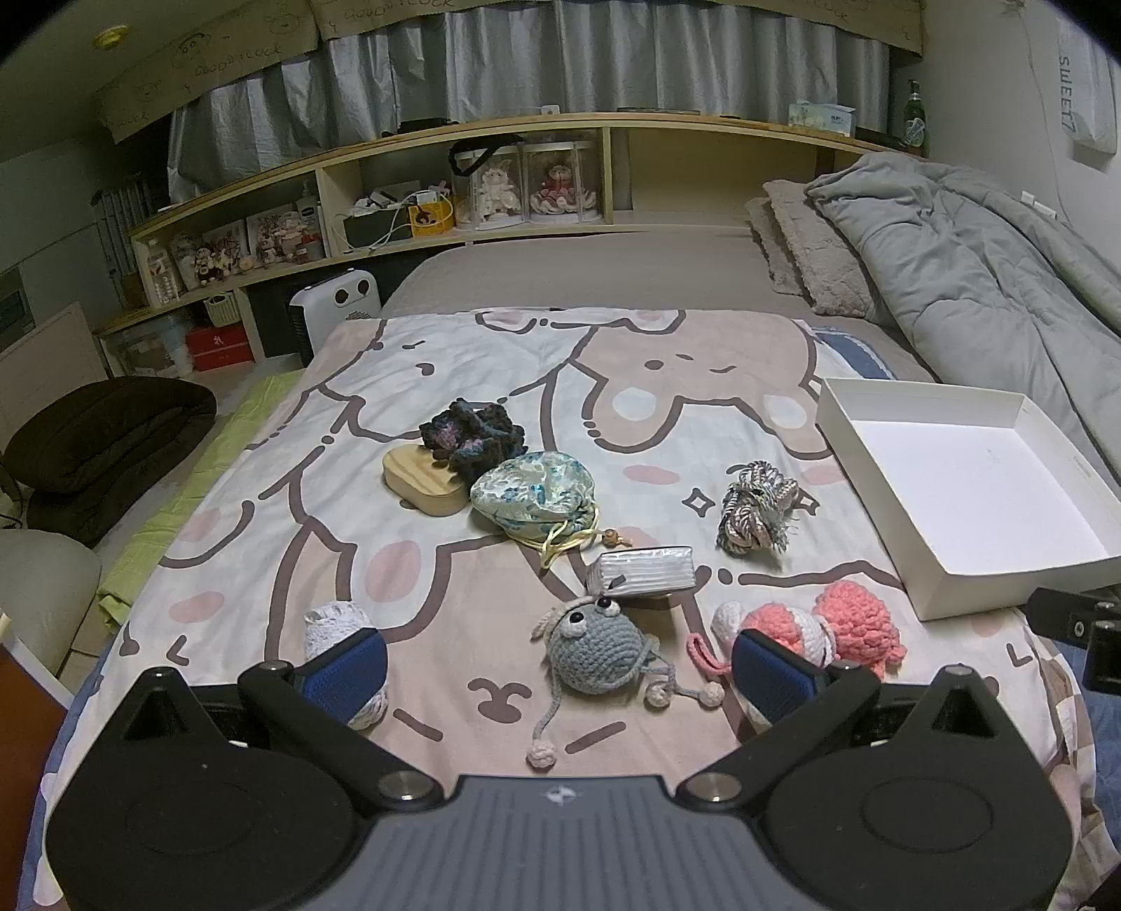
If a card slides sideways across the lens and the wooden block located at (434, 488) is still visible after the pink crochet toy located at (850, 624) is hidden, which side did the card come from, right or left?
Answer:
right
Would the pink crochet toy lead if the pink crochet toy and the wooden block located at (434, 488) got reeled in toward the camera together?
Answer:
yes
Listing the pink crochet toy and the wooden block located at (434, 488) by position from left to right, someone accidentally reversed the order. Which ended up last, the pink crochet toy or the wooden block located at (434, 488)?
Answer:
the wooden block
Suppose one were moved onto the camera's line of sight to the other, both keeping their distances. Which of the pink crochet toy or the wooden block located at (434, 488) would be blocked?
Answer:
the wooden block
